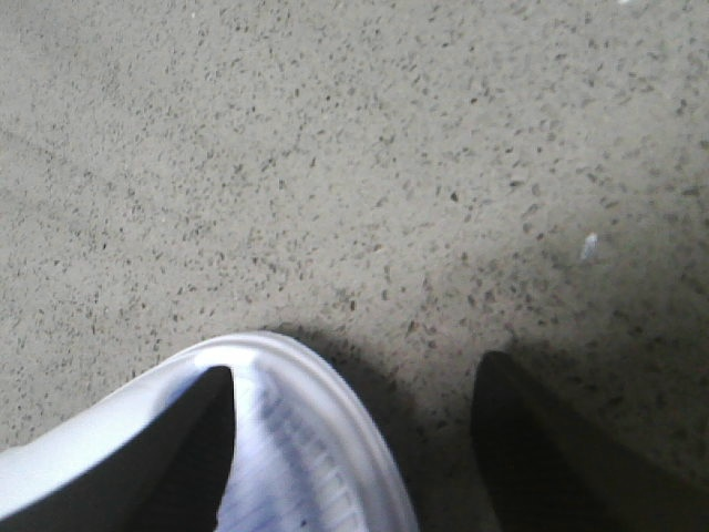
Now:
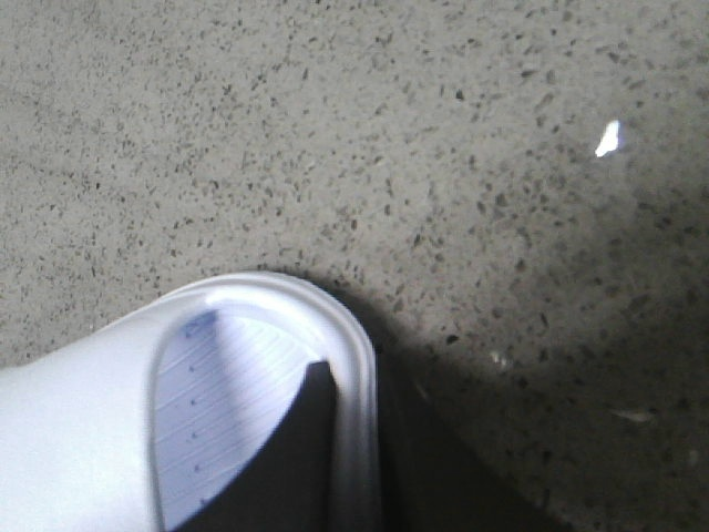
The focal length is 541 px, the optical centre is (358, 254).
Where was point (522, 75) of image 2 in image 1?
[510, 185]
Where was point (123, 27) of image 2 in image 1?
[141, 99]
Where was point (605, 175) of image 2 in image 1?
[584, 283]
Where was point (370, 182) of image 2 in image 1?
[369, 267]
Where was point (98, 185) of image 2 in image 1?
[104, 246]
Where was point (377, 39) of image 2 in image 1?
[380, 138]
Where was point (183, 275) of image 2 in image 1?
[183, 340]
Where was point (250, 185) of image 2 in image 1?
[255, 260]
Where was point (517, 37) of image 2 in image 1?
[507, 151]
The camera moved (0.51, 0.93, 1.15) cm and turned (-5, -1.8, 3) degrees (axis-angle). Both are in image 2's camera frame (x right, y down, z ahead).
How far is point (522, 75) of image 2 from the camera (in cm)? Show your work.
Same point in image 1: (510, 185)
Lens distortion: small
With the camera's turn undone = (510, 185) rotated by (5, 1.8, -3) degrees = (526, 127)
Disparity in y = 127 - 75 = 52 px
Pixels from centre = 127 - 254 = -127 px
Depth = (focal length × move down - pixels from centre × move ahead) / disparity = (541 × 0.93 - (-127) × 1.15) / 52 = (503.13 - (-146.05)) / 52 = 649.18 / 52 = 12.5 cm
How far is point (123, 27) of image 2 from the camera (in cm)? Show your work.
Same point in image 1: (141, 99)
Lens distortion: small
With the camera's turn undone = (141, 99) rotated by (5, 1.8, -3) degrees = (146, 60)
Disparity in y = 60 - 27 = 33 px
Pixels from centre = 60 - 254 = -194 px
Depth = (focal length × move down - pixels from centre × move ahead) / disparity = (541 × 0.93 - (-194) × 1.15) / 33 = (503.13 - (-223.1)) / 33 = 726.23 / 33 = 22.0 cm
